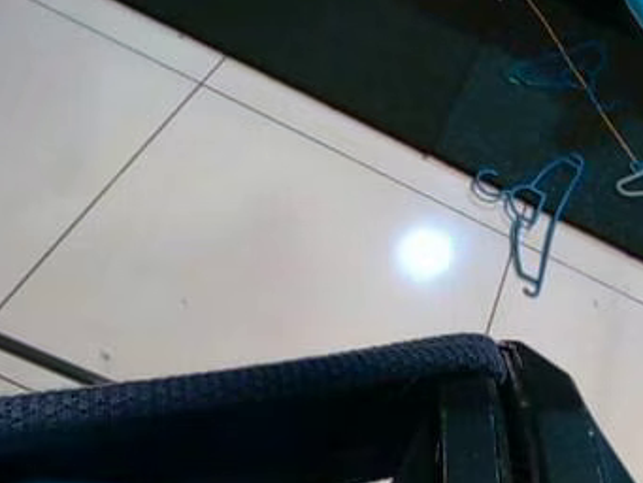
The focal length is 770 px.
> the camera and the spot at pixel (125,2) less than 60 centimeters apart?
no
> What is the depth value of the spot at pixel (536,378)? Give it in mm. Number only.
89
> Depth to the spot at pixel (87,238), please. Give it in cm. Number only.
93.7
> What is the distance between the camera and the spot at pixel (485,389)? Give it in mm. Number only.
86
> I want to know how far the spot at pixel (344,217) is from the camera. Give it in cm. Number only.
104.0
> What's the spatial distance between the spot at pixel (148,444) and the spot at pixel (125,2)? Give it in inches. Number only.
45.8
